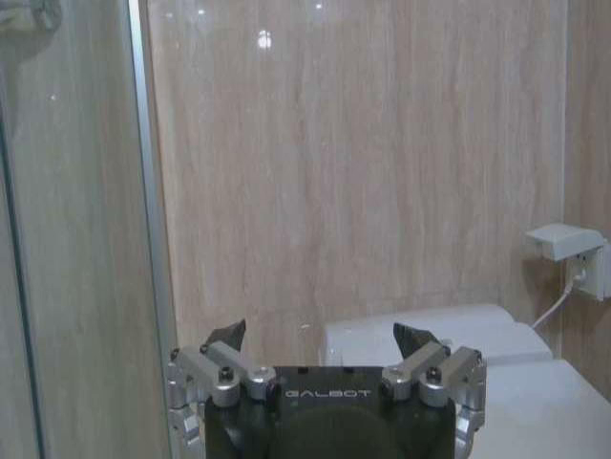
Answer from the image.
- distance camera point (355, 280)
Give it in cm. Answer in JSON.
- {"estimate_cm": 82.7}
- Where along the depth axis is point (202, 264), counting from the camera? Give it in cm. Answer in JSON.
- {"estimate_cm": 80.7}
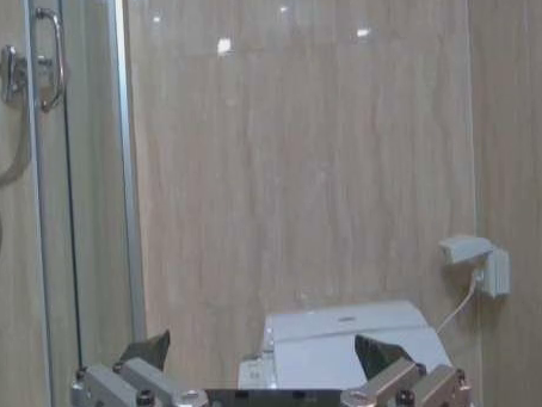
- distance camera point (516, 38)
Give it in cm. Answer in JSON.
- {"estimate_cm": 107.5}
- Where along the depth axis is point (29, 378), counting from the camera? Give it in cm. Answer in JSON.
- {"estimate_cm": 118.8}
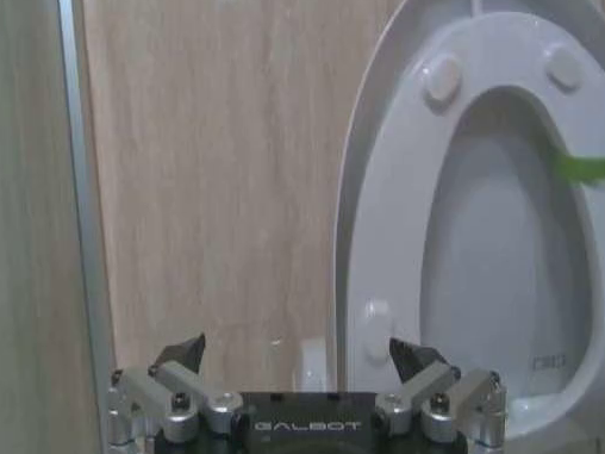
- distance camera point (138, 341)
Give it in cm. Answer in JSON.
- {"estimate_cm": 79.5}
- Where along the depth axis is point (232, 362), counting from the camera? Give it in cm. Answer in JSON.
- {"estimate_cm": 81.7}
